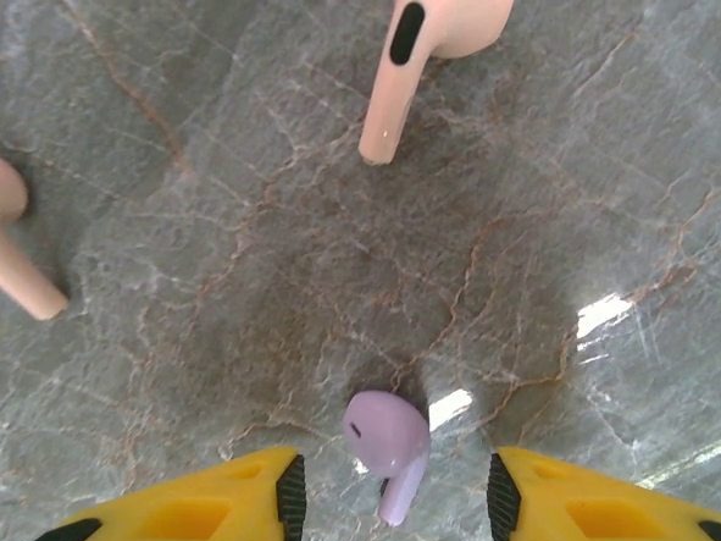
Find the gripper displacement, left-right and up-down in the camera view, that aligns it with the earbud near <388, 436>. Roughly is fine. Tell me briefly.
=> About 2 mm left and 10 mm up.
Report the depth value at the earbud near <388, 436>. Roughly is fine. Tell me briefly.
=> Roughly 88 mm from the viewpoint.
